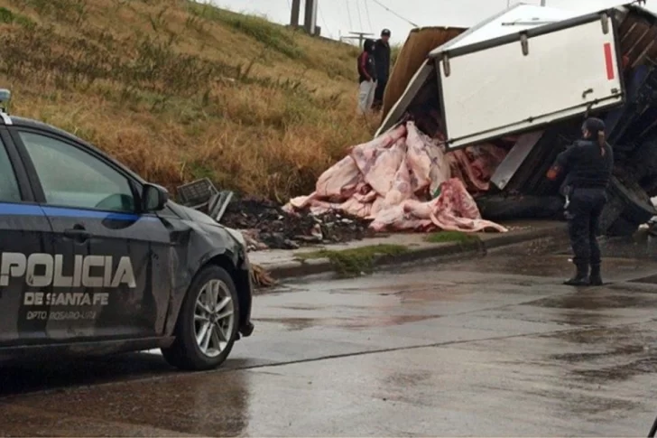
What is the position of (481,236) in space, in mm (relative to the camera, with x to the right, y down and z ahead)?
(2103, 236, 18516)

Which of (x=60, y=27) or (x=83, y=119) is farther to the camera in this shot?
(x=60, y=27)

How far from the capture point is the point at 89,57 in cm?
2505

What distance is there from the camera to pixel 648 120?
20.8 m

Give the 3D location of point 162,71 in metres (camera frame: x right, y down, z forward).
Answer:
(-3.16, -2.81, 25.72)

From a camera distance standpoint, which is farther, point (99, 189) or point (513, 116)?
point (513, 116)

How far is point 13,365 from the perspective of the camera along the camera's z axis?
754cm

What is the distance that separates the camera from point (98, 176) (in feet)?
26.4

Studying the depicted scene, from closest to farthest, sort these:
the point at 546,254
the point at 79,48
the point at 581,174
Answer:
the point at 581,174 → the point at 546,254 → the point at 79,48

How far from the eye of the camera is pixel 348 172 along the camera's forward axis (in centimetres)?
1997

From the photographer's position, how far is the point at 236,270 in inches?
351

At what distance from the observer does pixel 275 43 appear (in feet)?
119

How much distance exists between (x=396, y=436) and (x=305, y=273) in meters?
8.35

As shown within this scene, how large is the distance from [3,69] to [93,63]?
279cm

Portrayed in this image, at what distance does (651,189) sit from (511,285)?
24.8 ft

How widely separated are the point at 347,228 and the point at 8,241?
11.4 m

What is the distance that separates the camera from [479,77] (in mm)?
19406

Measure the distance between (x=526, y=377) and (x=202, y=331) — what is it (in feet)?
6.88

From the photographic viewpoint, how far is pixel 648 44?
19.4 m

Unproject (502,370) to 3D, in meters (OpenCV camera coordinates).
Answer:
(1.15, 1.00, 8.91)

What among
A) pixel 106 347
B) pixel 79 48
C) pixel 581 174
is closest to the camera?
pixel 106 347

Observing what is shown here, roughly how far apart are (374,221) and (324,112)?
243 inches
